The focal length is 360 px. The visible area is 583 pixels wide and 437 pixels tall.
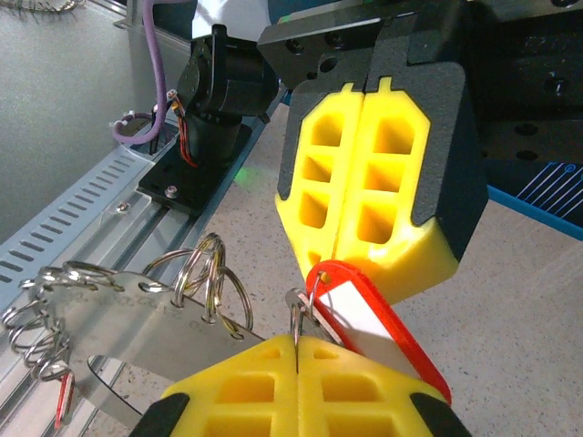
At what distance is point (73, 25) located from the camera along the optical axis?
54.9 centimetres

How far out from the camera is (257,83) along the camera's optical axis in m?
0.340

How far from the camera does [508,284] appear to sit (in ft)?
1.610

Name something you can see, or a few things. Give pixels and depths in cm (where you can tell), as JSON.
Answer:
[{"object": "flat silvery metal strip", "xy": [137, 329]}, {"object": "white insert", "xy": [369, 329], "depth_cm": 8.9}]

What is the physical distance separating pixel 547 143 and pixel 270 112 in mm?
501

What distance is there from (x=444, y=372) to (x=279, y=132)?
390 mm

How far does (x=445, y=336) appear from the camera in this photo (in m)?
0.379

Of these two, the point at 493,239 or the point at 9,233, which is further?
the point at 493,239

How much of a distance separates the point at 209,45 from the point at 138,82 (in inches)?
9.54

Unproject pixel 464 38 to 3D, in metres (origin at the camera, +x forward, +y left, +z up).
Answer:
(0.092, -0.045, 0.048)

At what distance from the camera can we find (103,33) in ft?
1.863

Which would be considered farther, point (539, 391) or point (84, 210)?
point (539, 391)

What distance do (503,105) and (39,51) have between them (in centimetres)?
57.1

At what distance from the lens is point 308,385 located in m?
0.066

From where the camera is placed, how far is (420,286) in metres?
0.104

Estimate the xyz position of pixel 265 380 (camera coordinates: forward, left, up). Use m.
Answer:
(0.072, 0.006, -0.032)

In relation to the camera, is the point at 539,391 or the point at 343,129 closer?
the point at 343,129

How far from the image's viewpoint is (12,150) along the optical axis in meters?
0.342
